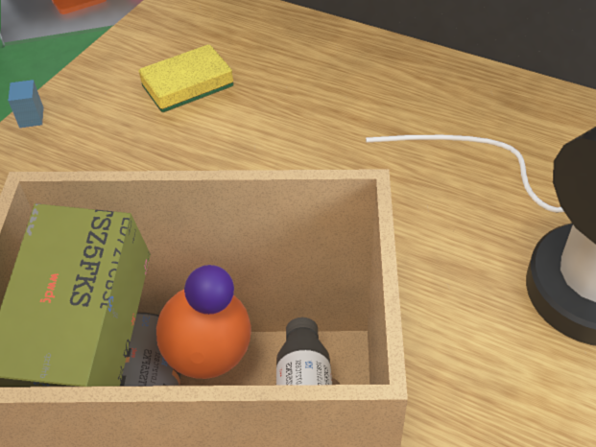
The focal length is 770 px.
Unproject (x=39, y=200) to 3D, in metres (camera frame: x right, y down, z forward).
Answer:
(-0.207, -0.018, 0.624)

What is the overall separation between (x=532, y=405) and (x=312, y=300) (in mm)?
226

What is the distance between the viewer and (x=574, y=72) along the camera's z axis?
99.2 cm

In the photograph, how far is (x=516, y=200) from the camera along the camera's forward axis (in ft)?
2.85

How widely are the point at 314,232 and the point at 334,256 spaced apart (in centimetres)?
3.7

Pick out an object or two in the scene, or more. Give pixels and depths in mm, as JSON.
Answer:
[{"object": "block", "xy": [26, 104], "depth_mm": 954}, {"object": "box", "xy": [69, 301], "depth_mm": 512}, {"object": "ball", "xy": [208, 289], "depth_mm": 606}]

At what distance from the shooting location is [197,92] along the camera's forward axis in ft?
3.27

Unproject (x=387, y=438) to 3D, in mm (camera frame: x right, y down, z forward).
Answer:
(60, 144, 514)

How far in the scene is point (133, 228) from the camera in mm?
552

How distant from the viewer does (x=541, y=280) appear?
753 mm

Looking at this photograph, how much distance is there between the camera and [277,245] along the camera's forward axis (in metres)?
0.66

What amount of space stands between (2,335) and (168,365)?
0.20 m

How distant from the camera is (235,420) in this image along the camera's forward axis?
0.50m

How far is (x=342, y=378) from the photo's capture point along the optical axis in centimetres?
72.7
